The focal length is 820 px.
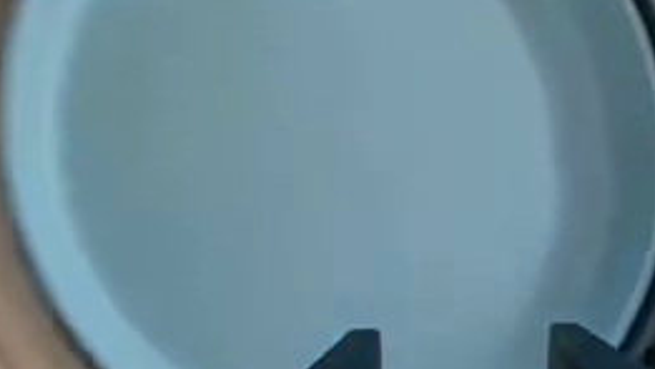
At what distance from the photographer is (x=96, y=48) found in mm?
211

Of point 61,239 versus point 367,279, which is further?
point 367,279

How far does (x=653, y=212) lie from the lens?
0.240 metres

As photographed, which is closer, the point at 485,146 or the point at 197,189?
the point at 197,189

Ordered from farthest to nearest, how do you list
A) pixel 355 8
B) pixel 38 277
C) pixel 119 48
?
pixel 355 8 > pixel 119 48 > pixel 38 277

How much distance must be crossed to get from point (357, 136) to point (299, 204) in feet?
0.088

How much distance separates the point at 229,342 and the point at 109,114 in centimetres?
6.7

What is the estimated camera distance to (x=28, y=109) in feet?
0.647

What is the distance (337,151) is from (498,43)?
0.064 metres

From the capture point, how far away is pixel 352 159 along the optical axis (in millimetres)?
237

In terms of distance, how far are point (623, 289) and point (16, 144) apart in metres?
0.170

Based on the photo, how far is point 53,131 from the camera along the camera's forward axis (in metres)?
0.202

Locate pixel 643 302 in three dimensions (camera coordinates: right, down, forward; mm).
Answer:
(93, 35, 232)

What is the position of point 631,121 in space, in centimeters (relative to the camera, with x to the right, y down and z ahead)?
(9.5, -1.9, 24.8)

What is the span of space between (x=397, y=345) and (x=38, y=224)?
102 mm

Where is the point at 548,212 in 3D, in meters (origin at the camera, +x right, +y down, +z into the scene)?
(0.069, 0.009, 0.250)

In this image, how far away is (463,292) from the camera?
240mm

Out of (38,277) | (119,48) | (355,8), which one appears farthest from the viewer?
(355,8)

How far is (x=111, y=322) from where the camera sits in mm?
199

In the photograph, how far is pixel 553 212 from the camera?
250 mm

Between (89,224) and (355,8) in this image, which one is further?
(355,8)

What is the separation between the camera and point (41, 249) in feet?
0.625
